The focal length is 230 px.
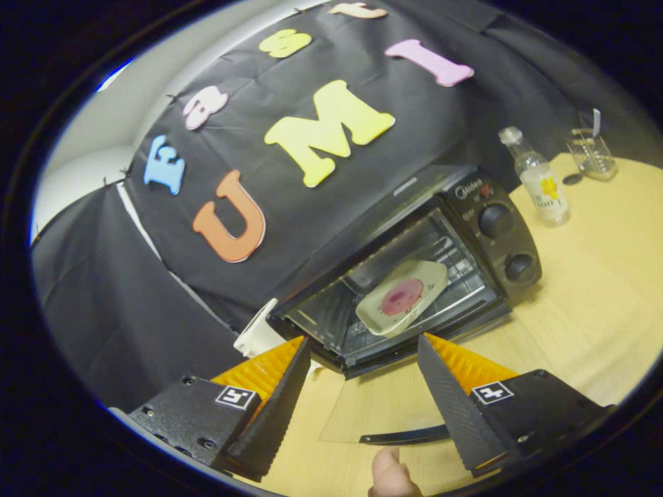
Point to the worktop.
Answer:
(605, 276)

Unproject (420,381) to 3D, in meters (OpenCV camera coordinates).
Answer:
(0.110, 0.199, 0.226)

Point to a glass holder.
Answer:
(591, 153)

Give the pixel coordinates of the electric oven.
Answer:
(411, 276)

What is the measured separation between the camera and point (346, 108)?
0.532m

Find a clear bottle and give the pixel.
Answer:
(536, 176)

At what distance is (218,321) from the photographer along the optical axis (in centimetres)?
89.4

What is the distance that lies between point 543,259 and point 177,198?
1.184 meters

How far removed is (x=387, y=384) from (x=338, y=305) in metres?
0.197

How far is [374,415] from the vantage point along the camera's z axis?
218 millimetres

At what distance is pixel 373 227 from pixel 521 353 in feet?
0.795

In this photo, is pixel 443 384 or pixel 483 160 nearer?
pixel 443 384

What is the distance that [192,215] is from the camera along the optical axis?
2.633 feet

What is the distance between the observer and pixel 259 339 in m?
0.567

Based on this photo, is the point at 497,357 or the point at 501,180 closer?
the point at 497,357

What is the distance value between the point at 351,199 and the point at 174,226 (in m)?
0.812

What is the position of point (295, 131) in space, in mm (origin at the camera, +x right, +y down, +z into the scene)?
(-123, -408, 596)

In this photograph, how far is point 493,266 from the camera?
0.638 feet

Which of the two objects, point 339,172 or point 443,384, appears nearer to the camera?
point 443,384

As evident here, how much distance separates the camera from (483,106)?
40.2cm

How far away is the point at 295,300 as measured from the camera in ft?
0.961
